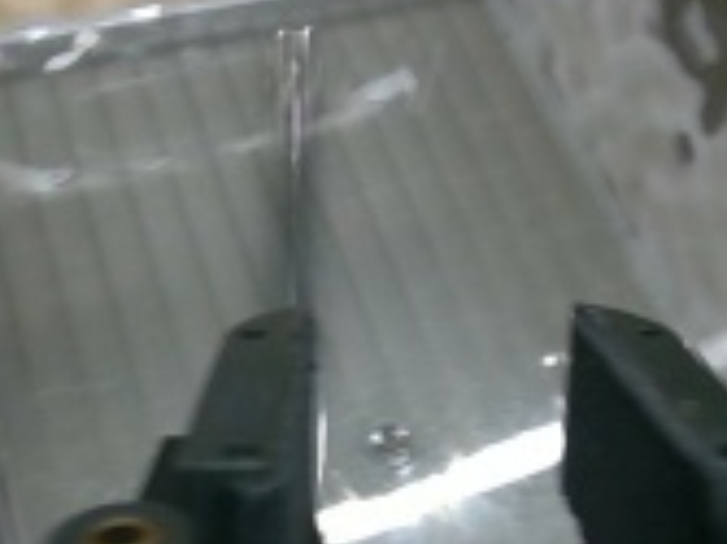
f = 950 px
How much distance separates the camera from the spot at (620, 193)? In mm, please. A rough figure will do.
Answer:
around 226 mm
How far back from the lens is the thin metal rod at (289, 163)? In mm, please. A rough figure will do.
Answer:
around 228 mm
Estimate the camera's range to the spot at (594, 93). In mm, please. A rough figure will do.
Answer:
around 227 mm
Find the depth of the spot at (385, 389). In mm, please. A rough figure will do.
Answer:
around 202 mm
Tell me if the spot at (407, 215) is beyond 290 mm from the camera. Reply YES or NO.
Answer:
NO
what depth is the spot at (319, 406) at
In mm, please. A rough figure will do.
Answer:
around 199 mm
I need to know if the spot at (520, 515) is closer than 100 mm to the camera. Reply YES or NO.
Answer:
NO
